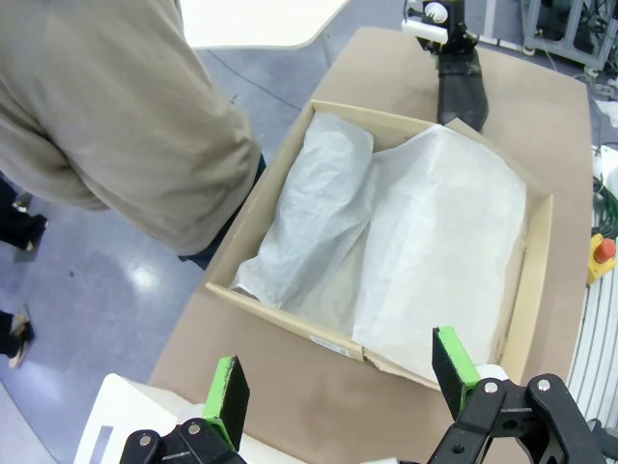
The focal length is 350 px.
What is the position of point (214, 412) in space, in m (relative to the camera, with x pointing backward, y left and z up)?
(-0.099, 0.030, -0.055)

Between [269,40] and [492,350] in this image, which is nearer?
[492,350]

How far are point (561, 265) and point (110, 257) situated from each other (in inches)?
83.65

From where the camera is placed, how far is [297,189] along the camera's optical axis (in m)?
0.505

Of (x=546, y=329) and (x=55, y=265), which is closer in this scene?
(x=546, y=329)

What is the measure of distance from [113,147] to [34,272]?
235.2cm

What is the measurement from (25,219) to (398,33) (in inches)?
104.92

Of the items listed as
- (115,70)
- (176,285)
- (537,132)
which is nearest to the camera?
(115,70)

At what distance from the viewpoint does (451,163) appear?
443 mm

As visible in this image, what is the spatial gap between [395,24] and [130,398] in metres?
2.503

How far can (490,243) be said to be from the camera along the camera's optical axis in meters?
0.439

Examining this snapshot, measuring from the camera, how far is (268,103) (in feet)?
6.387

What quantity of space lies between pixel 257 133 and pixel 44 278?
177.9 centimetres

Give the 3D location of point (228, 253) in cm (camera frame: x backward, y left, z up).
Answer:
(-46.3, 10.9, -2.1)

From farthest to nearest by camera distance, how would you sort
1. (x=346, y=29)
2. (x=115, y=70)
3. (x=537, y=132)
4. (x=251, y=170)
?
(x=346, y=29)
(x=251, y=170)
(x=537, y=132)
(x=115, y=70)

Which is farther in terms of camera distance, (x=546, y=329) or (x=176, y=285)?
(x=176, y=285)

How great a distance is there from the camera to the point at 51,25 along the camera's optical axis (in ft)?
0.936

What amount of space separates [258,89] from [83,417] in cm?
220.6

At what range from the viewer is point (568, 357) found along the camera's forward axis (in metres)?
0.395

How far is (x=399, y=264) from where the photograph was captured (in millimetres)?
391

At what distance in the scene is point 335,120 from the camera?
0.544 m

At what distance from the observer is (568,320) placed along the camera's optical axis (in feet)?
1.368

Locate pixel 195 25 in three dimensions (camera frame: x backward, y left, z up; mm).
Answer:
(-1004, 391, 726)
